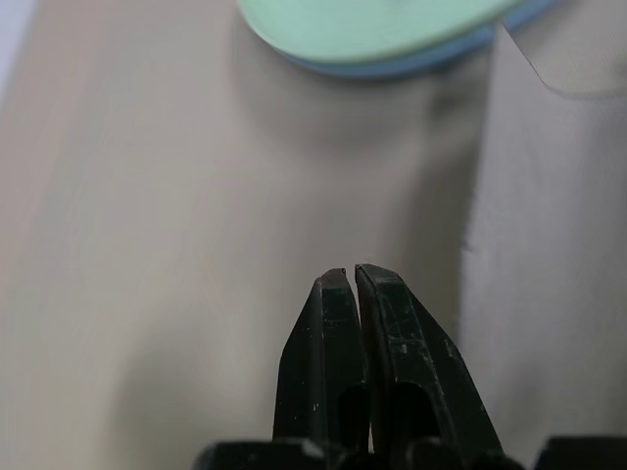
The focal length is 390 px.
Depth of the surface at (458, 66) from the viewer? 15.4 centimetres
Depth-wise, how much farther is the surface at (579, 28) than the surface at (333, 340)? 6.5 centimetres
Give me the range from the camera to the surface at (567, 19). 13.5 centimetres
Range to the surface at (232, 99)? 22.2 centimetres
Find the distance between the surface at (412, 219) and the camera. 15.2 centimetres
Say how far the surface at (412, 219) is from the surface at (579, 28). 8.7 centimetres
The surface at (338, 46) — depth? 16.9 centimetres
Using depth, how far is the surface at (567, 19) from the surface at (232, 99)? 16.2 centimetres
